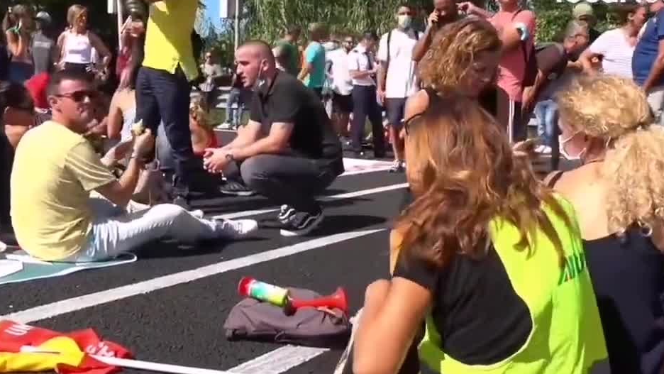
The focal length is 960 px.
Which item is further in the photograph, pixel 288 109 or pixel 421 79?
pixel 288 109

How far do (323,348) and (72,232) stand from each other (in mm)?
1935

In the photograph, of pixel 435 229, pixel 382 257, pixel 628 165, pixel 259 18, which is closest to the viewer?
pixel 435 229

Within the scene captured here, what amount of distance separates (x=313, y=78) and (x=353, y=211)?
5835 mm

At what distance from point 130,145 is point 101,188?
0.73 meters

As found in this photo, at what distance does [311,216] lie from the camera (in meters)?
6.69

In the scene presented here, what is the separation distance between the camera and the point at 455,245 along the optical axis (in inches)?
88.3

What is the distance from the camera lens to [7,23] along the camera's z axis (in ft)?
43.7

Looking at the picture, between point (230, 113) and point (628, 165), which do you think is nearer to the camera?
point (628, 165)

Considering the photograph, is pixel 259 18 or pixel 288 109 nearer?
pixel 288 109

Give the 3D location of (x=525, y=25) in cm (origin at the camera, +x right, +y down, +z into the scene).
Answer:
(129, -108, 639)

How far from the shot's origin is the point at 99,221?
5670 mm

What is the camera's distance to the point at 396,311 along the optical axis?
2271 millimetres

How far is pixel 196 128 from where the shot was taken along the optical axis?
8.55 m

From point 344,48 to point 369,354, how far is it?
12.6 meters

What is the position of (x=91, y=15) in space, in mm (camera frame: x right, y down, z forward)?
(-6912, -4908, 27624)

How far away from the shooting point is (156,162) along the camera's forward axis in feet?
24.6

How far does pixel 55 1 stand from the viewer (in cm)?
3016

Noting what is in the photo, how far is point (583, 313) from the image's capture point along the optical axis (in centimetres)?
241

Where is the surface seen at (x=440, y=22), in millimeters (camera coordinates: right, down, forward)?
(682, -1038, 6033)

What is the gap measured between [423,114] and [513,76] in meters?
4.07

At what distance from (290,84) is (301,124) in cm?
30

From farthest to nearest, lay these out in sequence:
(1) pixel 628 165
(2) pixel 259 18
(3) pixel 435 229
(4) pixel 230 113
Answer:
(2) pixel 259 18, (4) pixel 230 113, (1) pixel 628 165, (3) pixel 435 229
